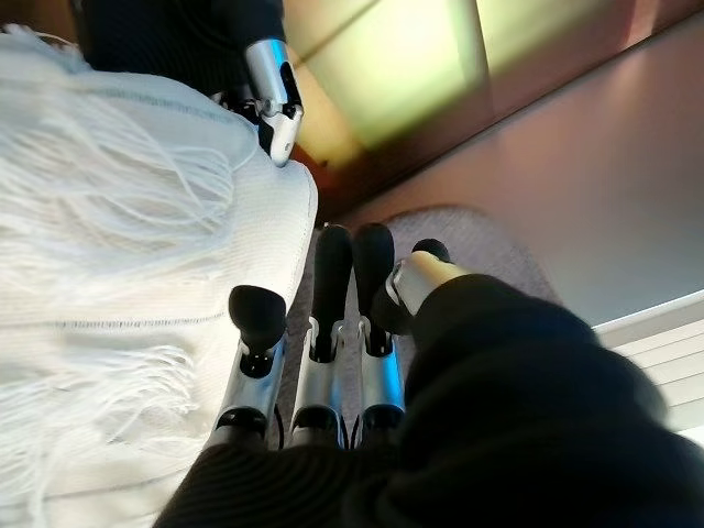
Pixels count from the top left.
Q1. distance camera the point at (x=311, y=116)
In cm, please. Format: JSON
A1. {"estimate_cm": 99.8}

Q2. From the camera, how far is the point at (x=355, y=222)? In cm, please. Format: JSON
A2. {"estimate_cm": 135.7}

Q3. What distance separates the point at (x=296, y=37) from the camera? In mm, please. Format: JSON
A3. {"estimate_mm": 806}

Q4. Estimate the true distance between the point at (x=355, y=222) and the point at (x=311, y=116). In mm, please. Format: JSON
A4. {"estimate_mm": 469}

